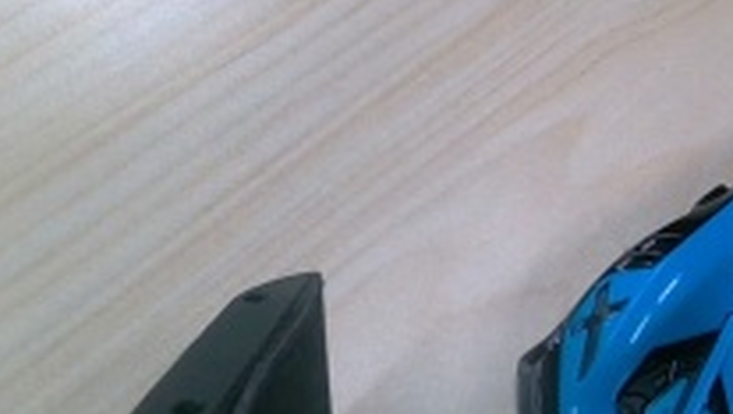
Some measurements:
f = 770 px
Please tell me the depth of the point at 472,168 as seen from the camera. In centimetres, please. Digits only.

14.8

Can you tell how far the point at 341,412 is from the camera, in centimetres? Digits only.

12.5

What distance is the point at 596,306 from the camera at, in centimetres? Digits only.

10.7

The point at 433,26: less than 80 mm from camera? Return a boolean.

false

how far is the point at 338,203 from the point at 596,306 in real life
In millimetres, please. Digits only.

56

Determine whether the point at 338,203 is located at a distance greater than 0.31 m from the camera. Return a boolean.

false

